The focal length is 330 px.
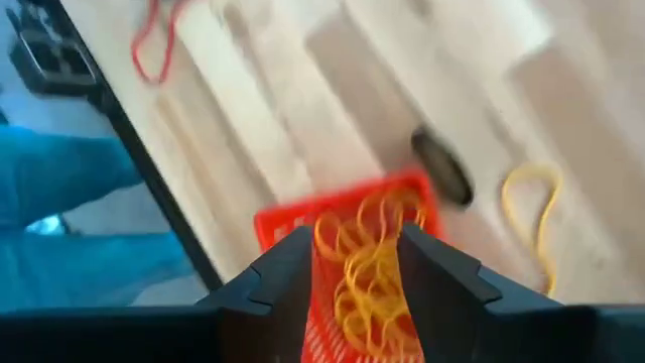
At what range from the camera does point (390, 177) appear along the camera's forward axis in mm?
236

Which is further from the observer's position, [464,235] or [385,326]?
[385,326]

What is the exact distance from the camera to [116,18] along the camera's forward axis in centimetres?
29.9

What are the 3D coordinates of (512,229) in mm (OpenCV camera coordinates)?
(122, 31, 216)

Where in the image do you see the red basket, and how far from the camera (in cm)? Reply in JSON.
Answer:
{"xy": [277, 224], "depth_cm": 22.7}

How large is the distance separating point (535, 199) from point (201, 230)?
27.1 centimetres

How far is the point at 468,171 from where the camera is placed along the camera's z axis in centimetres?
22.1

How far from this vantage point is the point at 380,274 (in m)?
0.244

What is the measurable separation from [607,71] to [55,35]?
432 millimetres

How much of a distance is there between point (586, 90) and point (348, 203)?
0.165m

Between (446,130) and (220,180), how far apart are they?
0.627 feet

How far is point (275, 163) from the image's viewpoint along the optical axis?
0.268 metres

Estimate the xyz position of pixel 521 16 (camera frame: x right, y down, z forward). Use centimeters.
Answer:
(11.8, -10.1, 19.8)

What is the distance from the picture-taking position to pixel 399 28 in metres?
0.222

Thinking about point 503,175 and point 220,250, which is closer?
point 503,175

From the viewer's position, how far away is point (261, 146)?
27.0cm

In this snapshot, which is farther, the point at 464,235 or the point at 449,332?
the point at 464,235

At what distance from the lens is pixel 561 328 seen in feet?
0.135
